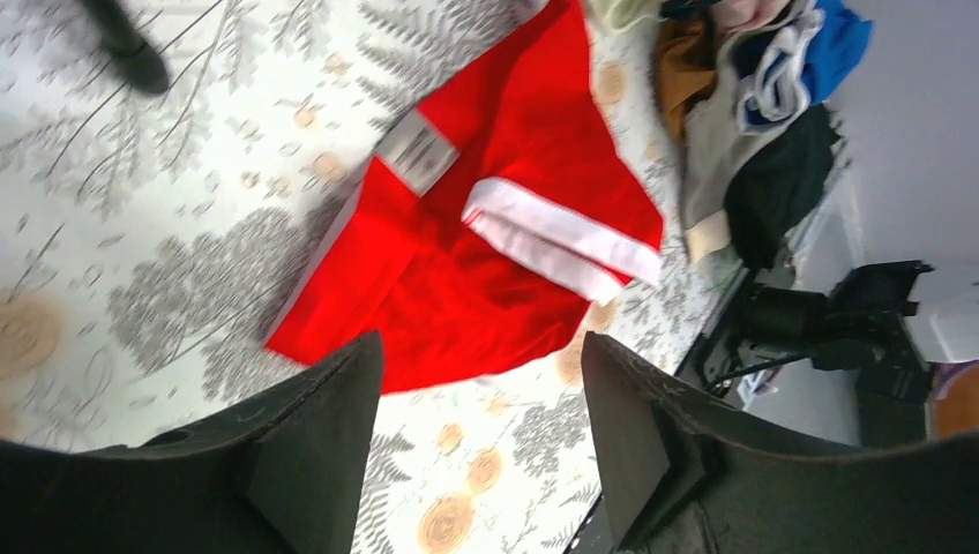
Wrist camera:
Operator: Would moving the gripper ahead by 90 millimeters carry its fingertips past the white label?
Robot: No
Operator: For the white label at (416, 152) to reach the location of the underwear at (494, 231), what distances along the camera's left/right, up/down and forward/back are needed? Answer in millimetres.
Robot: 43 millimeters right / 43 millimeters down / 0 millimeters back
